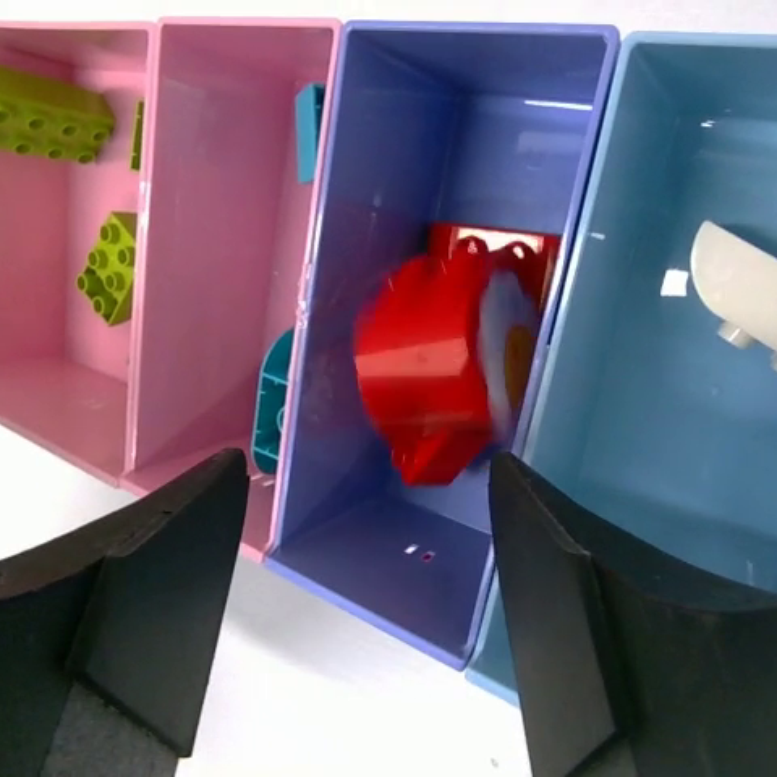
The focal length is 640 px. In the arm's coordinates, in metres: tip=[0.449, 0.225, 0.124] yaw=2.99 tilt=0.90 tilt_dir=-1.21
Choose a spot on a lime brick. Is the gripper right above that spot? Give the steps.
Lime brick: at (7, 109)
Going straight down, the gripper lands at: (461, 429)
Error right in the picture ≈ -0.210 m
Error up in the picture ≈ 0.122 m
Picture right, in the arm's axes = (cos(yaw), sin(yaw)) = (cos(2.99), sin(2.99)) = (-0.989, 0.151)
Picture up, in the arm's axes = (-sin(yaw), cos(yaw)) = (-0.151, -0.989)
Move = error right × picture right + error up × picture up = -0.210 × (-0.989, 0.151) + 0.122 × (-0.151, -0.989) = (0.189, -0.152) m
Goal = tip + move = (0.449, 0.225) + (0.189, -0.152) = (0.638, 0.073) m
Length of the move = √(0.189² + (-0.152)²) = 0.243 m
Lined up (within 0.02 m)? 0.243 ≥ 0.02, so no
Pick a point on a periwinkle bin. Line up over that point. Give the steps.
Periwinkle bin: at (467, 122)
Going straight down, the gripper lands at: (461, 429)
Error right in the picture ≈ -0.019 m
Error up in the picture ≈ 0.102 m
Picture right, in the arm's axes = (cos(yaw), sin(yaw)) = (cos(2.99), sin(2.99)) = (-0.989, 0.151)
Picture up, in the arm's axes = (-sin(yaw), cos(yaw)) = (-0.151, -0.989)
Move = error right × picture right + error up × picture up = -0.019 × (-0.989, 0.151) + 0.102 × (-0.151, -0.989) = (0.003, -0.104) m
Goal = tip + move = (0.449, 0.225) + (0.003, -0.104) = (0.452, 0.121) m
Length of the move = √(0.003² + (-0.104)²) = 0.104 m
Lined up to begin with (within 0.02 m)? 0.104 ≥ 0.02, so no
